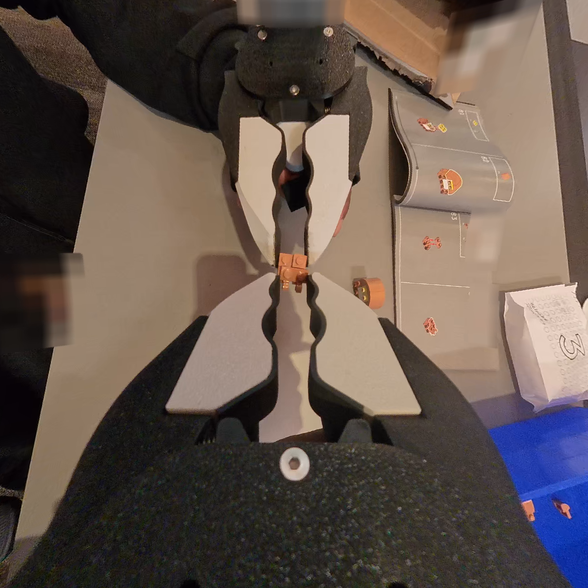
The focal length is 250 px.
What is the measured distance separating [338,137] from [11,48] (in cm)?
26.3

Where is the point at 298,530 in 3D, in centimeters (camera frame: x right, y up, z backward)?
(0.1, -4.0, -4.1)

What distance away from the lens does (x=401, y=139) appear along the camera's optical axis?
0.906ft

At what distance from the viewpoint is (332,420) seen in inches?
2.88

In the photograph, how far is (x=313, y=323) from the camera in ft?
0.347

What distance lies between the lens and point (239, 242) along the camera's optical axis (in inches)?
9.95

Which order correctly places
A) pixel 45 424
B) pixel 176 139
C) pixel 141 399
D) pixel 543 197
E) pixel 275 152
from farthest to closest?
pixel 543 197
pixel 176 139
pixel 45 424
pixel 275 152
pixel 141 399

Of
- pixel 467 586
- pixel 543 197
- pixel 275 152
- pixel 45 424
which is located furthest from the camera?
pixel 543 197

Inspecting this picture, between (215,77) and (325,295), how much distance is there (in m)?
0.221

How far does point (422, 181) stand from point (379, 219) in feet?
0.176

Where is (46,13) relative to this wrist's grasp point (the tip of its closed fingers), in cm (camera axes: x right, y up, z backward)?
(-22.4, 24.5, -8.0)

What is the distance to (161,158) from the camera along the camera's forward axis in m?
0.251

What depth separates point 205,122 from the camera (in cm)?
24.3

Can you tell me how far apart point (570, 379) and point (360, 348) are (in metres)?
0.330

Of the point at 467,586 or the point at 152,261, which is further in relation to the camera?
the point at 152,261

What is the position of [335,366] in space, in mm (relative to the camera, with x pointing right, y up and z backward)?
(13, -22, -76)

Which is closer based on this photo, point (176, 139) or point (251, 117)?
point (251, 117)

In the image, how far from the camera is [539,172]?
0.332m

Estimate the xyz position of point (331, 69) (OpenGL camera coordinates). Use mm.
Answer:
(22, 134, -147)

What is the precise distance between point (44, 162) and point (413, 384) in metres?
0.319

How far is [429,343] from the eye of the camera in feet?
0.887

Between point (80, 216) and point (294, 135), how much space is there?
0.225 m

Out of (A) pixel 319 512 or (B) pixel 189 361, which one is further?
(B) pixel 189 361

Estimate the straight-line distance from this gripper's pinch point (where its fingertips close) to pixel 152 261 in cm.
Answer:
16.5

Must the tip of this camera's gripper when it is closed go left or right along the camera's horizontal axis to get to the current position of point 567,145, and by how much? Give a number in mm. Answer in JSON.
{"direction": "right", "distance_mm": 386}

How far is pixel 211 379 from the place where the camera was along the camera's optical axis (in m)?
0.071

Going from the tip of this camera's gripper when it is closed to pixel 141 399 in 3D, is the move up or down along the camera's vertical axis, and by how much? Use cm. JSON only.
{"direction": "down", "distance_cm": 3.7}
